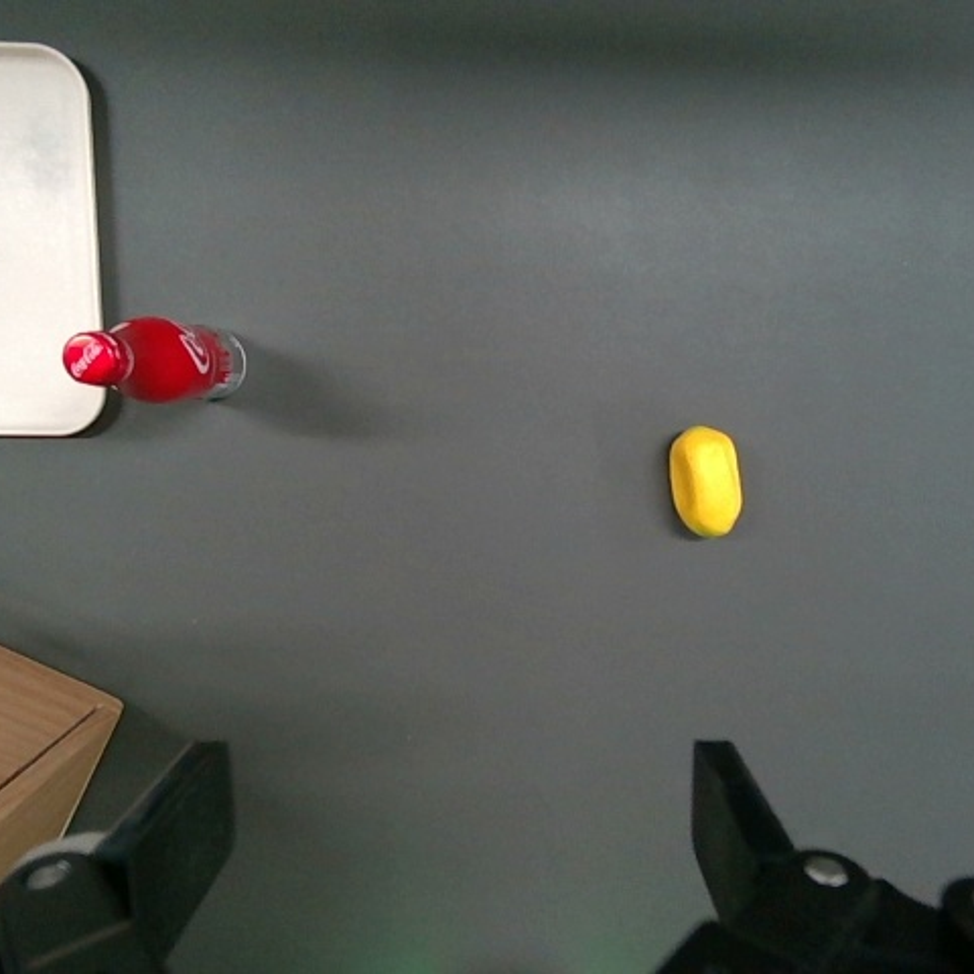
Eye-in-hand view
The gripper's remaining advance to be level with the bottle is 29 cm.
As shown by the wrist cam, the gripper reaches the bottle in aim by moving up.
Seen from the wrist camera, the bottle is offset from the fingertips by 19 cm to the left.
